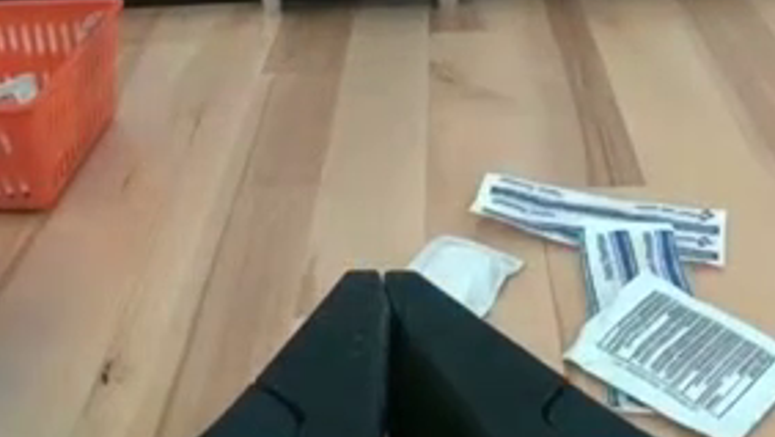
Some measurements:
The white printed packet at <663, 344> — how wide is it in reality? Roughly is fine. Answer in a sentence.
That'd be about 6 cm.
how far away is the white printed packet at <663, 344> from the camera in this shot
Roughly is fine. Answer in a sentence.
It's 28 cm away.
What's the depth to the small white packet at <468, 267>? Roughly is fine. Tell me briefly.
32 cm or so.
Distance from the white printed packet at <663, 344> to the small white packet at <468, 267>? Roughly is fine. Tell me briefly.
Straight line: 7 cm.
